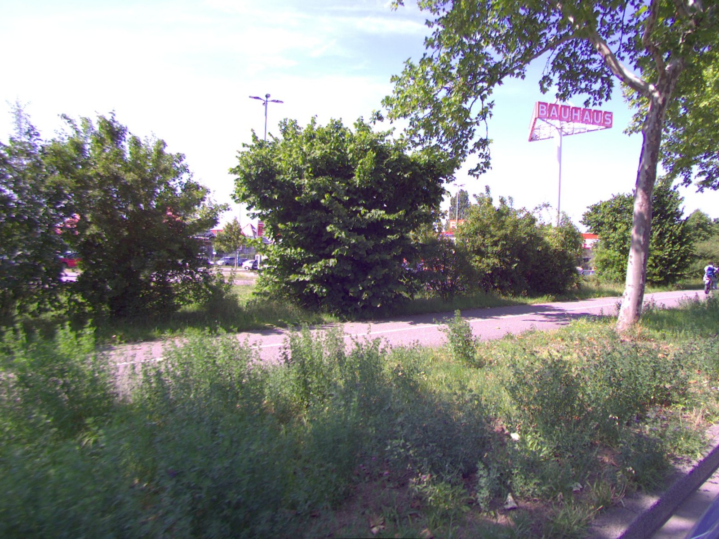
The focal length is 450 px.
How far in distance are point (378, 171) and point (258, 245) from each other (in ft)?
12.1

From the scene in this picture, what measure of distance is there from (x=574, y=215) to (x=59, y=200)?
17.5m

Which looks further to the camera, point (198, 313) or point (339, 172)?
point (339, 172)

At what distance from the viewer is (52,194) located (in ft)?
27.5

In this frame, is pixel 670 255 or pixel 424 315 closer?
pixel 424 315

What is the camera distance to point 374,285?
11.3 metres

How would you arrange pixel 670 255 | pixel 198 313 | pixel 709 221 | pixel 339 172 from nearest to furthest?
pixel 198 313
pixel 339 172
pixel 670 255
pixel 709 221

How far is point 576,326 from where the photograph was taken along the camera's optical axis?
9.13 metres

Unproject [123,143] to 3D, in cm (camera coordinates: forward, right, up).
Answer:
(854, -439, 226)

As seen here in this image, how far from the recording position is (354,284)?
11108 millimetres

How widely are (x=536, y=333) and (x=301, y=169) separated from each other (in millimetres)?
5807

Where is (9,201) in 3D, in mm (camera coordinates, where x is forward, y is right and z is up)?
(7848, -5905, 1117)

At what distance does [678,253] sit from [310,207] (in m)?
24.0

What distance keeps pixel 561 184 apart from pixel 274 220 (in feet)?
171

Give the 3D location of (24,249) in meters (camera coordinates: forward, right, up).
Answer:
(8.23, -5.91, 0.35)

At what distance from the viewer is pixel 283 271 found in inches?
441

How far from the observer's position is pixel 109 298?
9186 millimetres

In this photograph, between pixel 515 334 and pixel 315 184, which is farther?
pixel 315 184

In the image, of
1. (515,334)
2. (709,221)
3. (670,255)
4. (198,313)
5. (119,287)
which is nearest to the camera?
(515,334)

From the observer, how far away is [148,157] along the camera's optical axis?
928 cm

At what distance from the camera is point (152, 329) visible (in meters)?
8.51

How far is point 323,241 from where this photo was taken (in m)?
11.7

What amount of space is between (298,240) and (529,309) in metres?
7.30
